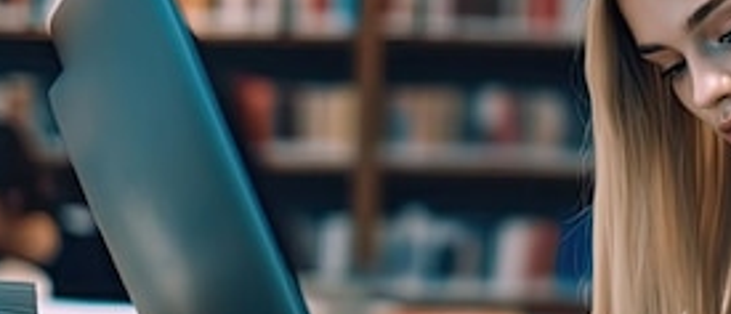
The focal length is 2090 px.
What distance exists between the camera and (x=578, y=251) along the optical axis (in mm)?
4743

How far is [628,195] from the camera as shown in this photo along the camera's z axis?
144cm

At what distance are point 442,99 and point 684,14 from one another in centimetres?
350

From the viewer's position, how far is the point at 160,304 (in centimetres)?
103

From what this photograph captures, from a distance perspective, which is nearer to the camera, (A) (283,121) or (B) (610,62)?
(B) (610,62)

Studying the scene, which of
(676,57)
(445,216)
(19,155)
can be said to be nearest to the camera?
(676,57)

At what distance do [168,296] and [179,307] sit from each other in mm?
16

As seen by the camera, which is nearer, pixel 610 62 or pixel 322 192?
pixel 610 62

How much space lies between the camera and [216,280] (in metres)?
0.88

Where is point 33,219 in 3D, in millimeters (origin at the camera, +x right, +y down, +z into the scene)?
(-627, 118, 4010)

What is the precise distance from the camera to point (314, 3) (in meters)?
4.77

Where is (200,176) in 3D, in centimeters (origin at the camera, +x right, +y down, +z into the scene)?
(-6, 1, 83)

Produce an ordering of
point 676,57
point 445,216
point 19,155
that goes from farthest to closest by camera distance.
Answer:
point 445,216
point 19,155
point 676,57

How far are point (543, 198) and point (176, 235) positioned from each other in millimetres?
4048

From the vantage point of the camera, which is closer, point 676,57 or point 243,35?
point 676,57

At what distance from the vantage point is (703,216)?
1.45m

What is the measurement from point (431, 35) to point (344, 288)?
92 centimetres

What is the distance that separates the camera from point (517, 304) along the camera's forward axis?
4796mm

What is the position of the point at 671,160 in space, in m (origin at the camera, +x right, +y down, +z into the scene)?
(0.21, 0.00, 1.45)

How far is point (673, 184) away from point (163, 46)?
677mm

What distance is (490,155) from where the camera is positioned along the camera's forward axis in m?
4.81

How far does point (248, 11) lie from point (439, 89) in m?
0.47

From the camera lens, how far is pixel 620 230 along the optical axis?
144cm
